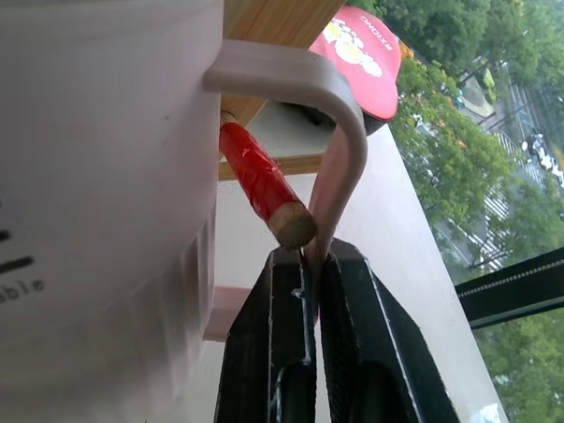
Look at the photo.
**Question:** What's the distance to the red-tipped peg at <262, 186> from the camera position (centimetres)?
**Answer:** 8.2 centimetres or so.

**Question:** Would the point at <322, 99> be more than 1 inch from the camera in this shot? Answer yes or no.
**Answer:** Yes

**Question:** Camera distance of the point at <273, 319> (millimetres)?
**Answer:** Roughly 64 millimetres.

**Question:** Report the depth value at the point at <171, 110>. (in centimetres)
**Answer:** About 6.3 centimetres from the camera.

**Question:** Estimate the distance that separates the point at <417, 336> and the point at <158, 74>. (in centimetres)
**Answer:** Approximately 6.3 centimetres.

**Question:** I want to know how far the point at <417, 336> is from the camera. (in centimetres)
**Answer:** The camera is 6.6 centimetres from the point at <417, 336>.

